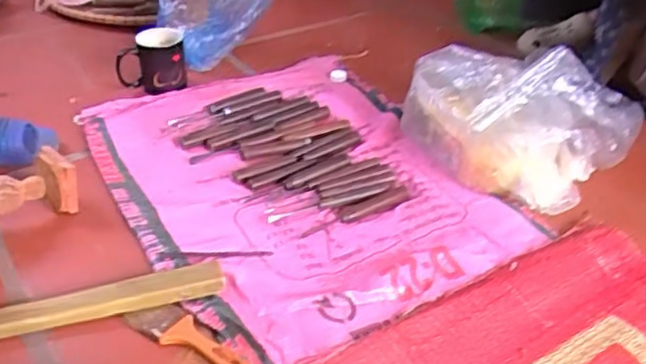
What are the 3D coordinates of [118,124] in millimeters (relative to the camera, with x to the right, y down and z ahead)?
(-321, -91, 1002)

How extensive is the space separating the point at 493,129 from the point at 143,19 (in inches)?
29.21

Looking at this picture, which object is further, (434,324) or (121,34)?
(121,34)

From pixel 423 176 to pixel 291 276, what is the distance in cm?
27.4

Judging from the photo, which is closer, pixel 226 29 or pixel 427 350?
pixel 427 350

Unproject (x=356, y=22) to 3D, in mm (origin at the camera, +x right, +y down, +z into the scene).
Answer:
(69, -330, 1310)

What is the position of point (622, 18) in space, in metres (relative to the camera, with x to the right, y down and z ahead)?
(0.466, -0.254, 0.984)

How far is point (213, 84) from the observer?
110.6 cm

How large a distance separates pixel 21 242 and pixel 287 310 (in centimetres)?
36.2

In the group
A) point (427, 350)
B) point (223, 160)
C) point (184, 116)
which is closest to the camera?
point (427, 350)

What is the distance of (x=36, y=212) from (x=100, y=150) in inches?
6.21

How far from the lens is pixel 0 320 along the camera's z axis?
0.678 meters

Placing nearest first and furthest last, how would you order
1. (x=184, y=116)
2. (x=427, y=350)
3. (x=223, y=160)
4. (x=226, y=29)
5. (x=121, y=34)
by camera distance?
1. (x=427, y=350)
2. (x=223, y=160)
3. (x=184, y=116)
4. (x=226, y=29)
5. (x=121, y=34)

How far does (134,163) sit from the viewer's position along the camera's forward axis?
0.932 metres

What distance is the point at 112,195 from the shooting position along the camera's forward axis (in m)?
0.873

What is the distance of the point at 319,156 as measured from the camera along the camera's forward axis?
0.946 metres

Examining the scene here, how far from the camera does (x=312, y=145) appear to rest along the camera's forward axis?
0.963 metres

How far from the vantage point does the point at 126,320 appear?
2.290ft

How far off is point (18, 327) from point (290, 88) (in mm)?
587

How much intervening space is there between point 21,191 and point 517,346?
60.9 centimetres

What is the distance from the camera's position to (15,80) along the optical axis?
106.0 cm

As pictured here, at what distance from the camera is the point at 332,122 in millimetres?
1005

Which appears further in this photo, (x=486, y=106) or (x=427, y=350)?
(x=486, y=106)
